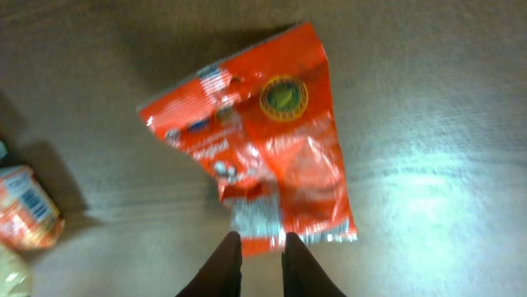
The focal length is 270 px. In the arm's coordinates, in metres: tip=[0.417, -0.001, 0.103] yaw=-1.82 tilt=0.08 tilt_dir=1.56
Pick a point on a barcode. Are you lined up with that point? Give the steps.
Barcode: at (35, 205)
Going straight down, the gripper lands at: (270, 160)
Offset right in the picture ≈ -0.201 m
Offset up in the picture ≈ -0.070 m
Picture right, in the arm's axes = (cos(yaw), sin(yaw)) = (cos(-1.82), sin(-1.82)) = (-0.247, -0.969)
Picture up, in the arm's axes = (-sin(yaw), cos(yaw)) = (0.969, -0.247)
Move = offset right × picture right + offset up × picture up = -0.201 × (-0.247, -0.969) + (-0.070) × (0.969, -0.247) = (-0.018, 0.212) m
Target = tip + move = (0.417, -0.001) + (-0.018, 0.212) = (0.399, 0.211) m
Distance to move = √((-0.018)² + 0.212²) = 0.213 m
Lined up (within 0.02 m)? 0.213 ≥ 0.02, so no
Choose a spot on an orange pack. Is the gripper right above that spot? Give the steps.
Orange pack: at (244, 115)
Going straight down, the gripper lands at: (270, 160)
Offset right in the picture ≈ -0.016 m
Offset up in the picture ≈ 0.025 m
Picture right, in the arm's axes = (cos(yaw), sin(yaw)) = (cos(-1.82), sin(-1.82)) = (-0.247, -0.969)
Picture up, in the arm's axes = (-sin(yaw), cos(yaw)) = (0.969, -0.247)
Move = offset right × picture right + offset up × picture up = -0.016 × (-0.247, -0.969) + 0.025 × (0.969, -0.247) = (0.028, 0.009) m
Target = tip + move = (0.417, -0.001) + (0.028, 0.009) = (0.445, 0.008) m
Distance to move = √(0.028² + 0.009²) = 0.029 m
Lined up (within 0.02 m)? 0.029 ≥ 0.02, so no
